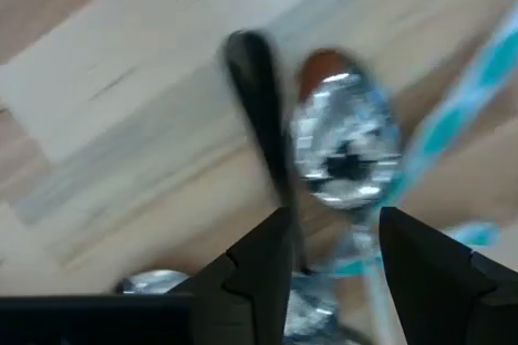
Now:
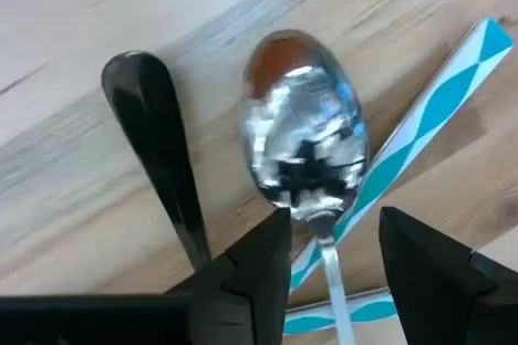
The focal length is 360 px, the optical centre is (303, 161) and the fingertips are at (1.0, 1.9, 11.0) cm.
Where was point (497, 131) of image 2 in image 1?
out of view
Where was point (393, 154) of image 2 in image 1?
[436, 132]
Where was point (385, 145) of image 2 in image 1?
[428, 124]
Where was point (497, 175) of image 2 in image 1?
out of view
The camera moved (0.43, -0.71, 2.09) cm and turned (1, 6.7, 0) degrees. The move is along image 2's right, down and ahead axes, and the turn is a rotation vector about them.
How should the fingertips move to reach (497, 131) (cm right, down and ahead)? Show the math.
Match in image 1: out of view, so can't triangulate
Estimated depth ≈ 14.1 cm
Right of the camera = (x − centre x) × depth ÷ focal length = (497 − 303) × 14.1 ÷ 360 = 7.6 cm
Down from the camera = (y − centre y) × depth ÷ focal length = (131 − 161) × 14.1 ÷ 360 = -1.2 cm
From the fingertips = (right, down, depth) − fingertips = (7.6, -1.2, 14.1) − (1.0, 1.9, 11.0) = (6.6, -3.1, 3.1) cm
Is that point where the fingertips would close? no
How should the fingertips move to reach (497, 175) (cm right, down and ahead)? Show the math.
Match in image 1: out of view, so can't triangulate
Estimated depth ≈ 14.5 cm
Right of the camera = (x − centre x) × depth ÷ focal length = (497 − 303) × 14.5 ÷ 360 = 7.8 cm
Down from the camera = (y − centre y) × depth ÷ focal length = (175 − 161) × 14.5 ÷ 360 = 0.6 cm
From the fingertips = (right, down, depth) − fingertips = (7.8, 0.6, 14.5) − (1.0, 1.9, 11.0) = (6.8, -1.3, 3.5) cm
Is that point where the fingertips would close? no
